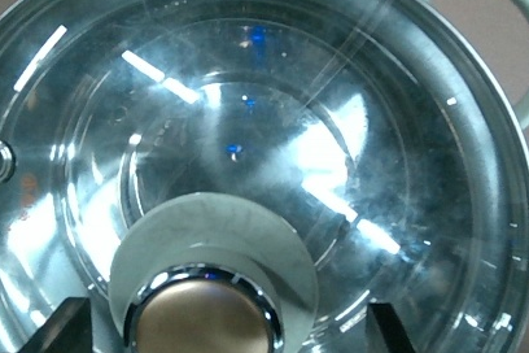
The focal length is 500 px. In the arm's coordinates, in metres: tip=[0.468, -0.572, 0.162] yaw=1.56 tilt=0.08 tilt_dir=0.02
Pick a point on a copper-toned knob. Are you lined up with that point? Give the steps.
Copper-toned knob: at (202, 328)
Going straight down, the gripper lands at: (229, 332)
Gap right in the image: about -0.005 m
Gap up in the image: about 0.015 m
Image right, in the arm's axes = (cos(yaw), sin(yaw)) = (cos(1.56), sin(1.56)) = (0.011, 1.000)
Image up, in the arm's axes = (-sin(yaw), cos(yaw)) = (-1.000, 0.011)
Move = gap right * image right + gap up * image up = -0.005 * (0.011, 1.000) + 0.015 * (-1.000, 0.011) = (-0.015, -0.005) m
Target = tip + move = (0.468, -0.572) + (-0.015, -0.005) = (0.453, -0.577) m
Length of the move = sqrt((-0.015)^2 + (-0.005)^2) = 0.016 m
Lined up (within 0.02 m)? 0.016 < 0.02, so yes
